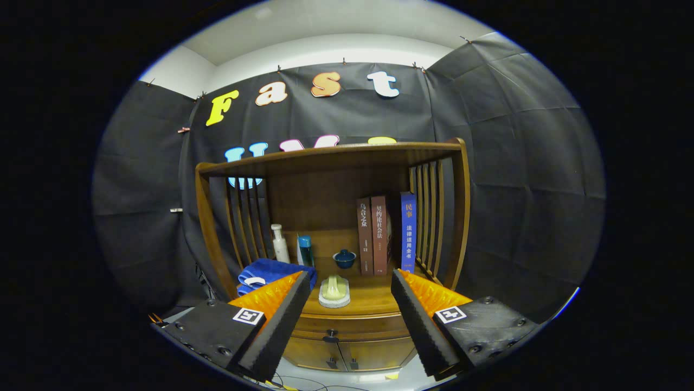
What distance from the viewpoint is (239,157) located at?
914 mm

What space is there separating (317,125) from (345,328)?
104.5cm

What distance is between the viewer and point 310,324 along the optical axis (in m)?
0.310

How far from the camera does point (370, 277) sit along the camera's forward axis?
47.6 cm

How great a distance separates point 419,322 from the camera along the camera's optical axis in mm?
66

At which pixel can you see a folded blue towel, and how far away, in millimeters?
[270,271], 409 millimeters

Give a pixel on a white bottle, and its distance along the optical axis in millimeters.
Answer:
[280,243], 523 millimeters

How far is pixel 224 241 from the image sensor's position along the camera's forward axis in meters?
0.969

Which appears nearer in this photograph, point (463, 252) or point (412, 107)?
point (463, 252)

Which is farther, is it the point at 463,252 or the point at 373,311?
the point at 373,311

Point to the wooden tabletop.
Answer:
[374,297]

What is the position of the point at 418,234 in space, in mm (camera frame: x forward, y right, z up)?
(515, 208, -112)

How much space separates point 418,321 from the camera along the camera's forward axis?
0.069 meters

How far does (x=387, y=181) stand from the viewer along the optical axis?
0.611 metres

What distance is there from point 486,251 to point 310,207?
87.2 cm

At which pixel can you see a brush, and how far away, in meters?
[334, 290], 0.359 meters

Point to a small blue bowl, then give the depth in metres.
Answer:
[345,258], 0.536 metres

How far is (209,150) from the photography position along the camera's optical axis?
0.884m

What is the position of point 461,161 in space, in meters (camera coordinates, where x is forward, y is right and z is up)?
(0.268, 0.199, 0.086)

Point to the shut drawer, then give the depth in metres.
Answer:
(352,325), 0.306 metres

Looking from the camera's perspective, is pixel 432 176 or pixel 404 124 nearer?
pixel 432 176

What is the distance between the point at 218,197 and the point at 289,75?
107.4cm

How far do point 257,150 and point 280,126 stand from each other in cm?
21.2
